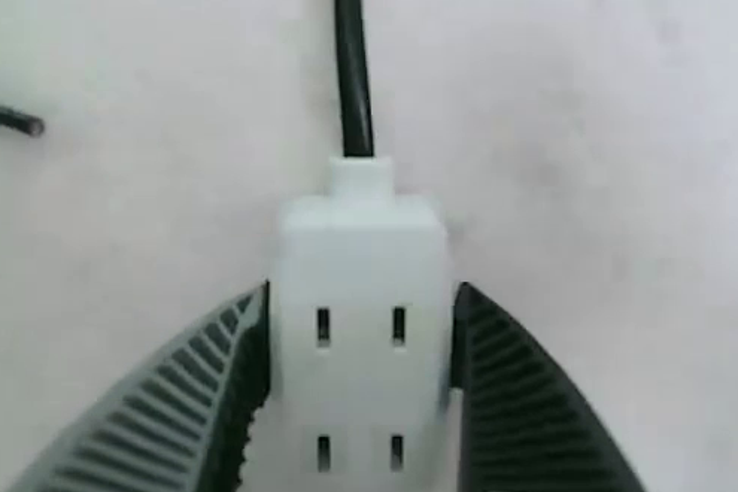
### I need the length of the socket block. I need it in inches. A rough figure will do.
2

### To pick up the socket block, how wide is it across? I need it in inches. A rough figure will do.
1

